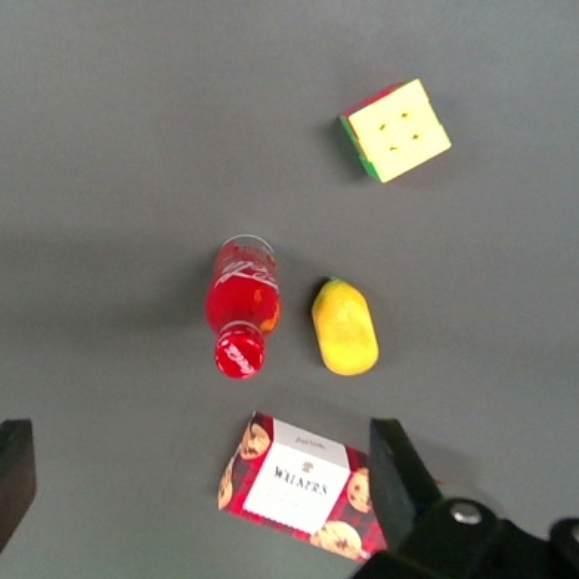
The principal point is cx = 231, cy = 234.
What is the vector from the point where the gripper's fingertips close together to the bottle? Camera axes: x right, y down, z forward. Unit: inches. (0.7, -0.3, 8.0)
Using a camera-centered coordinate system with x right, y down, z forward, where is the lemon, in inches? (3.5, 2.4, 18.2)
